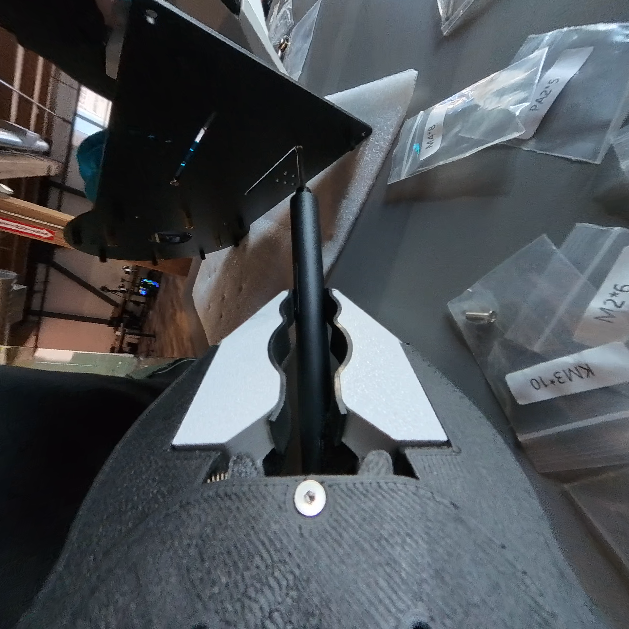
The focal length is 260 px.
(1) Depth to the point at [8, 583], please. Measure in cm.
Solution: The depth is 13 cm.
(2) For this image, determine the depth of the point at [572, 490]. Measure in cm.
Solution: I'd say 8 cm.
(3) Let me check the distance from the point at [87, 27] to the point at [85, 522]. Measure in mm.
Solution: That's roughly 183 mm.
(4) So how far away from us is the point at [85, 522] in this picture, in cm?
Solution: I'd say 5 cm.
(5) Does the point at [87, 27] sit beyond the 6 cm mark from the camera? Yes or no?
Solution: Yes.
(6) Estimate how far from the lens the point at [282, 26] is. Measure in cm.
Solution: 34 cm or so.
